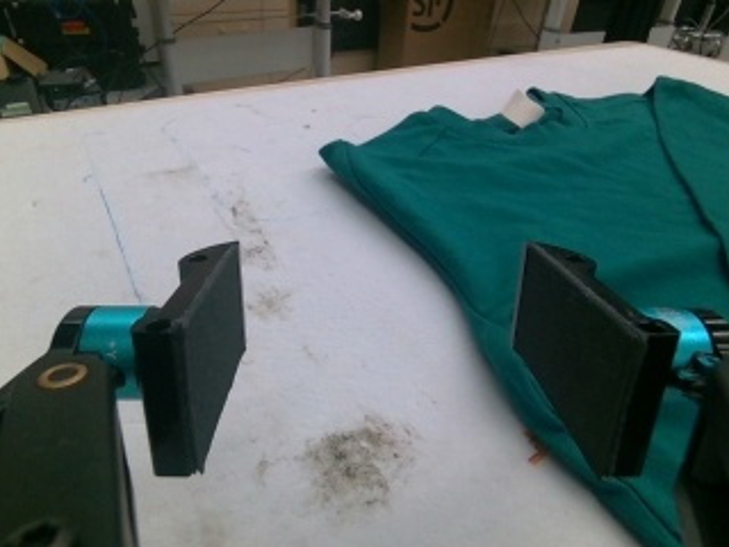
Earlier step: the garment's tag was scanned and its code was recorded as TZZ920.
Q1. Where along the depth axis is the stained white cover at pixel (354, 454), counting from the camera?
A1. 145 mm

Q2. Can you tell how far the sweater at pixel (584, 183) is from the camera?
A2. 293 mm

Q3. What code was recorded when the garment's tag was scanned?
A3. The recorded code was TZZ920.

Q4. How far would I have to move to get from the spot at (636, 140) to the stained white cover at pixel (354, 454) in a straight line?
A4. 316 mm

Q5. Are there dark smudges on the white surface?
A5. Yes, there are.

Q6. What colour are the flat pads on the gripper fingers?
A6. The pads are black.

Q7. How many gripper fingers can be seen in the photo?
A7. There are two gripper fingers.

